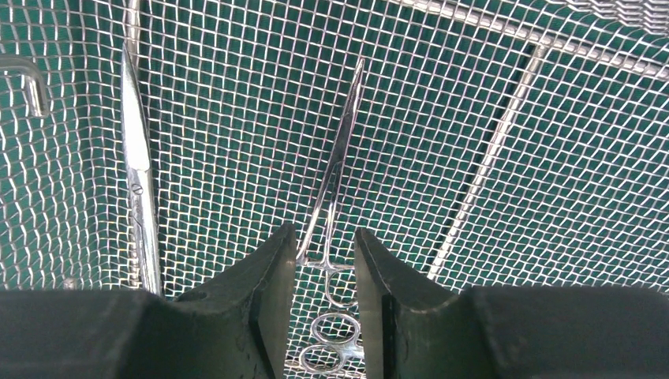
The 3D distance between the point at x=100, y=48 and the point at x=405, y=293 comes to 0.146m.
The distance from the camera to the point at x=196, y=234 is 0.172m.
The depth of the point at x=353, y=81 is 0.137m.
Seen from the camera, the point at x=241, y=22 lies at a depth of 0.129m.
